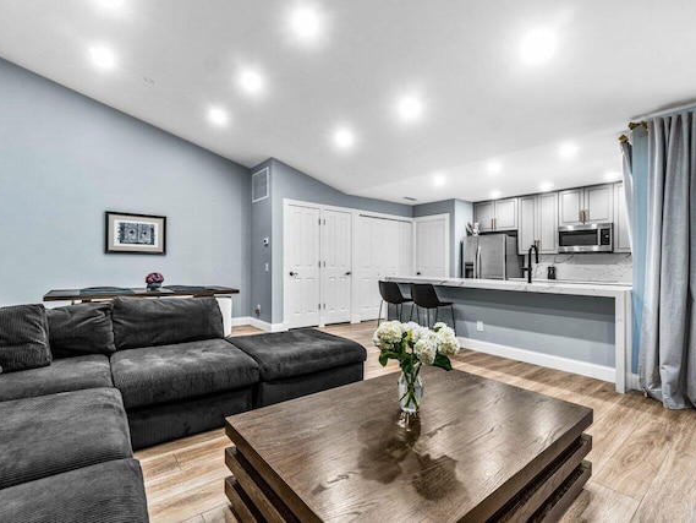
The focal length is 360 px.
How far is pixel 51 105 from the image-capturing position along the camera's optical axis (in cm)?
472

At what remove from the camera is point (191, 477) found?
1.83m

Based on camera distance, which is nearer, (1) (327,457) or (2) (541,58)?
(1) (327,457)

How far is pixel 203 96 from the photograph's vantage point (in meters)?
4.22

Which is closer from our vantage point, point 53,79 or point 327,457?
point 327,457

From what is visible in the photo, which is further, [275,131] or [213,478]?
[275,131]

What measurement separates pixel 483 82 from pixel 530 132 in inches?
38.4

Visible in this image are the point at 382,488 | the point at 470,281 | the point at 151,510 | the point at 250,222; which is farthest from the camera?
the point at 250,222

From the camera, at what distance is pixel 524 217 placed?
6124 millimetres

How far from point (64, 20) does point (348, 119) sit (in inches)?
112

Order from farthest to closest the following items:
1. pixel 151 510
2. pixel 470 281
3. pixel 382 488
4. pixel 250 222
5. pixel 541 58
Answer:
pixel 250 222 → pixel 470 281 → pixel 541 58 → pixel 151 510 → pixel 382 488

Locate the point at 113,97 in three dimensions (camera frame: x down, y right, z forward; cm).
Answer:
(-215, -308, 478)

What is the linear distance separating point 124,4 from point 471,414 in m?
3.95

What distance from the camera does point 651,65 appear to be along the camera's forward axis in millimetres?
2415

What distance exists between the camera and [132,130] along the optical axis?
5229 millimetres

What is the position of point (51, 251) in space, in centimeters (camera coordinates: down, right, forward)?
(-13, -379, 469)

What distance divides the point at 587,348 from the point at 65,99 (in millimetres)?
6821

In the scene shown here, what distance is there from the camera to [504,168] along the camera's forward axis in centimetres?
467

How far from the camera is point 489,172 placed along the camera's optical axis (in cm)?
488

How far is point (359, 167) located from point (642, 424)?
428 cm

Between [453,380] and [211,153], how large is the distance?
5398 millimetres

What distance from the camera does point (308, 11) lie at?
264cm

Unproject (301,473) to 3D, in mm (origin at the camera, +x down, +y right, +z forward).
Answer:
(675, -147, 1141)
